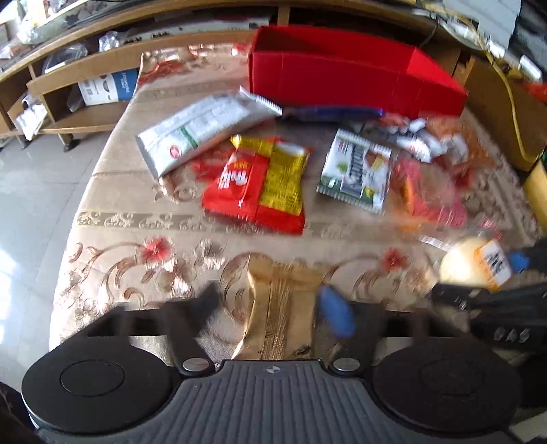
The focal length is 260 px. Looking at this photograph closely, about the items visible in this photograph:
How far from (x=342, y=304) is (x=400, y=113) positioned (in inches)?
10.83

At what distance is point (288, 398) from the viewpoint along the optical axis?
0.05m

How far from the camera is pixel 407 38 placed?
43.4 cm

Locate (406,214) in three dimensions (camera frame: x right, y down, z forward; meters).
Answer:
(0.118, -0.013, 0.203)

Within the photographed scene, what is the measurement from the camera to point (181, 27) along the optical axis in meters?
0.36

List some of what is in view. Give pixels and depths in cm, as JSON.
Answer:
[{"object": "gold packet", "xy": [284, 307], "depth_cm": 13.8}]

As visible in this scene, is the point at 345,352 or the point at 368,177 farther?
the point at 368,177

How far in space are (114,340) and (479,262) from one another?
0.689 ft

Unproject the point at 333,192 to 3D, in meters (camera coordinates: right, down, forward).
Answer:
(0.046, -0.028, 0.189)

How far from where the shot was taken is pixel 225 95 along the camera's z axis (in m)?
0.24

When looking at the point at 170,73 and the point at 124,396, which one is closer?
the point at 124,396

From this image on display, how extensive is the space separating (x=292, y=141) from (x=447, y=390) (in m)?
0.24

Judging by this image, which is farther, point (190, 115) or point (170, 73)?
point (170, 73)

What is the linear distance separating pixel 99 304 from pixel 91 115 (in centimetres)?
65.4

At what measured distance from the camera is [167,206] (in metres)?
0.19

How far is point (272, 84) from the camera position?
0.25 m

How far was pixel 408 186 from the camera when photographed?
0.20 meters

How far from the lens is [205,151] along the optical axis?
226 mm
